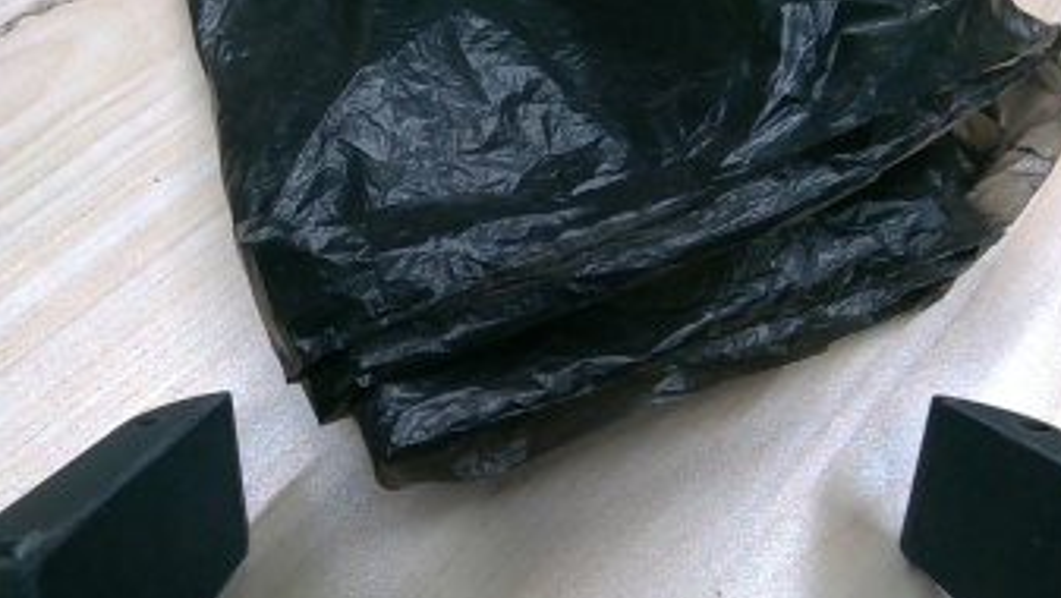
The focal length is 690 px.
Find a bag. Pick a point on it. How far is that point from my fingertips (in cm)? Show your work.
Where the fingertips would meet: at (571, 416), depth ≈ 11.4 cm
Bag: at (634, 231), depth ≈ 7.8 cm
Ahead = object depth - fingertip depth = 7.8 - 11.4 = -3.6 cm
Right of the fingertips ≈ 0.4 cm
Down from the fingertips ≈ -2.4 cm
Total distance = √(ahead² + right² + down²) = √((-3.6)² + 0.4² + (-2.4)²) = 4.3 cm
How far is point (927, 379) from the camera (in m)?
0.111
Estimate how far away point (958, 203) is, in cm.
9.8
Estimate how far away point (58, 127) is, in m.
0.134
